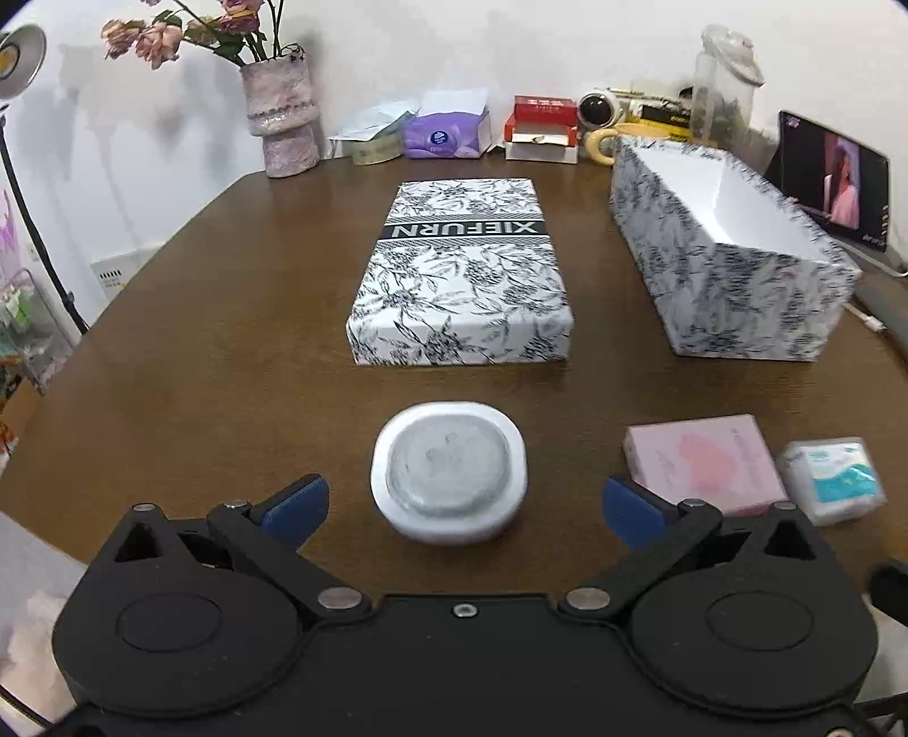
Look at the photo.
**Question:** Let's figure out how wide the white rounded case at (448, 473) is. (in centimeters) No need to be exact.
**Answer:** 8cm.

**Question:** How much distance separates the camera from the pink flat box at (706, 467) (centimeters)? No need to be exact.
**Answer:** 21cm.

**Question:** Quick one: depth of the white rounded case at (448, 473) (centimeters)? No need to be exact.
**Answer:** 20cm.

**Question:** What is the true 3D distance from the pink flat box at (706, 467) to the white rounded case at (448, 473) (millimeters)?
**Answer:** 148mm.

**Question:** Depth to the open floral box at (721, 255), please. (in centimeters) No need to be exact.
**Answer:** 23cm.

